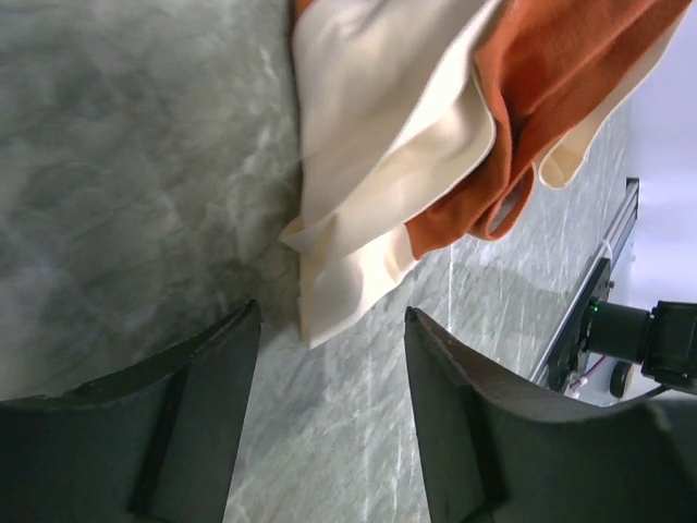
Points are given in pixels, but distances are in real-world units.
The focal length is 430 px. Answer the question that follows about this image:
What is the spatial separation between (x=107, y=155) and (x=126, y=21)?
0.035m

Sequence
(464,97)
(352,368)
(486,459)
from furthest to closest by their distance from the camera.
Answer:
1. (352,368)
2. (464,97)
3. (486,459)

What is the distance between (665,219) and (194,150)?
0.767m

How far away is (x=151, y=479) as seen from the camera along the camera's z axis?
0.235ft

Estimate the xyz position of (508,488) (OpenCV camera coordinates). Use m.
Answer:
(0.023, 0.032, 0.060)

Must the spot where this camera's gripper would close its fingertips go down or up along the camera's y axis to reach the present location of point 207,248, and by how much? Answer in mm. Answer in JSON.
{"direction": "up", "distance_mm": 23}

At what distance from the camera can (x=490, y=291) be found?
306mm

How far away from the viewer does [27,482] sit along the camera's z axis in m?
0.049

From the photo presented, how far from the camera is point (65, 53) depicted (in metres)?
0.101

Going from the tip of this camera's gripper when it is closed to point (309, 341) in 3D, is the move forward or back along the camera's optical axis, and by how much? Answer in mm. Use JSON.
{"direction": "forward", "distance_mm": 20}

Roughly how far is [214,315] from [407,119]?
0.088m

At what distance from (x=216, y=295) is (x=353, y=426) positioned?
0.109 meters

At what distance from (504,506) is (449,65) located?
0.323 feet

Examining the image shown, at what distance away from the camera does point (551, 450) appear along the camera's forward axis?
0.048m

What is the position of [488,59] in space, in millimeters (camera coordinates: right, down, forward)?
(37, -53, 109)

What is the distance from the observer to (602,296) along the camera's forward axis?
54.9cm

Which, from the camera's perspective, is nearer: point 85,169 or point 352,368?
point 85,169

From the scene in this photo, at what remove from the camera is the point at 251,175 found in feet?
0.474

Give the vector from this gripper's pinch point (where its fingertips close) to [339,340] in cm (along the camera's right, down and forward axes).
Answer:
(0.2, 1.7, 4.2)

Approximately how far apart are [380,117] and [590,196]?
1.423 feet

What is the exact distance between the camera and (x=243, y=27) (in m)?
0.133

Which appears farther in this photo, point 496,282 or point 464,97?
point 496,282

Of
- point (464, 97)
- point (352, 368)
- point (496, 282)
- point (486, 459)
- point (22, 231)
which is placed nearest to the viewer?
point (486, 459)

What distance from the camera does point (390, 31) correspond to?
12.3 cm

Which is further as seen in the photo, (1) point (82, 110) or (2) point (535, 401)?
(1) point (82, 110)

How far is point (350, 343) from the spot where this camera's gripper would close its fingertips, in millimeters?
53

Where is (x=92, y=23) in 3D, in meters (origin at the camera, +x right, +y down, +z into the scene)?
(-0.063, -0.059, 0.103)
